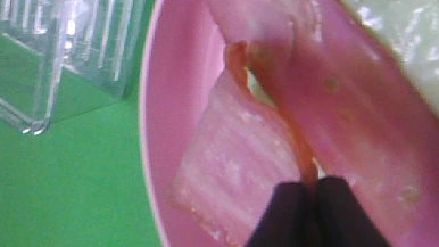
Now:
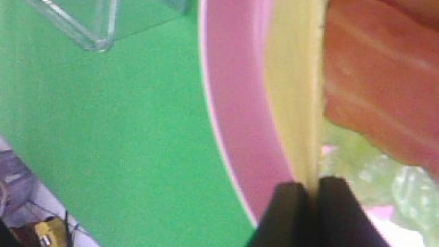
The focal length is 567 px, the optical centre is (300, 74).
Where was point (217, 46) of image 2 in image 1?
[157, 120]
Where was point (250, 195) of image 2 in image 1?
out of view
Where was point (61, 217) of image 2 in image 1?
out of view
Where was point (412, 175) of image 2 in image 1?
hidden
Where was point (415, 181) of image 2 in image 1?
hidden
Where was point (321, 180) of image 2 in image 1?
on the gripper
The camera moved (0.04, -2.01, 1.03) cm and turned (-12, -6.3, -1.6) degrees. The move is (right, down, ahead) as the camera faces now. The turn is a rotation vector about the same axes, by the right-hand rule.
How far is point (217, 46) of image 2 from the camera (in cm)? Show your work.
Same point in image 1: (157, 120)
Lens distortion: small
With the camera's turn undone = (157, 120) rotated by (12, 6.3, 1.6) degrees = (222, -2)
Shift in y = -2 - 46 = -48 px
Pixels from centre = -2 - 74 = -76 px
Depth = (focal length * move down - pixels from centre * move ahead) / shift = (567 * (-2.01) - (-76) * 1.03) / (-48) = (-1139.67 - (-78.28)) / (-48) = -1061.39 / (-48) = 22.1 cm
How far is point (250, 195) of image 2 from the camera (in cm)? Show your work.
Same point in image 1: out of view, so can't triangulate
Estimated depth ≈ 22.8 cm
